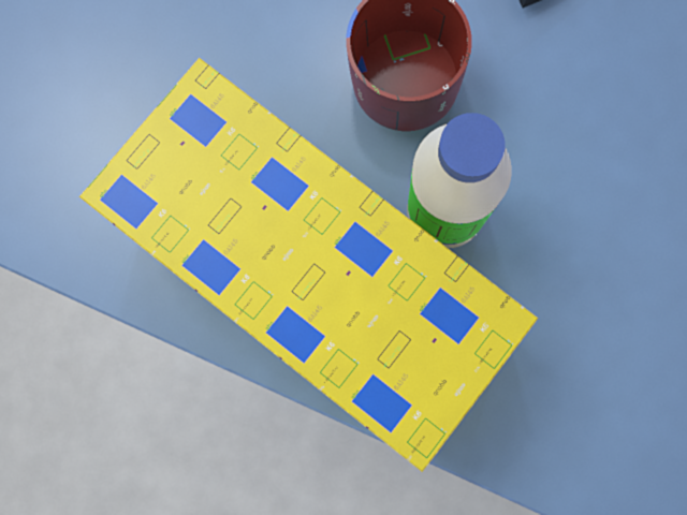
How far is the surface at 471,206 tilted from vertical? 23°
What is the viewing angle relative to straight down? 9°
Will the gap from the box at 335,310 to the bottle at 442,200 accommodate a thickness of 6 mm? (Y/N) Y
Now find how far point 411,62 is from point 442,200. 162 mm
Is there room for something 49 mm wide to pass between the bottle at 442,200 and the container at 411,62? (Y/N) N
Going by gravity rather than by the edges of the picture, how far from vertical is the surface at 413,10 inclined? 1°
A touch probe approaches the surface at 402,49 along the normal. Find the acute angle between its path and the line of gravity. 0°
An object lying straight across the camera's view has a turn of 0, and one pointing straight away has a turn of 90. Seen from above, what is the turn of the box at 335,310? 39°
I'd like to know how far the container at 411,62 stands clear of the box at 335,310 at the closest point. 54 mm
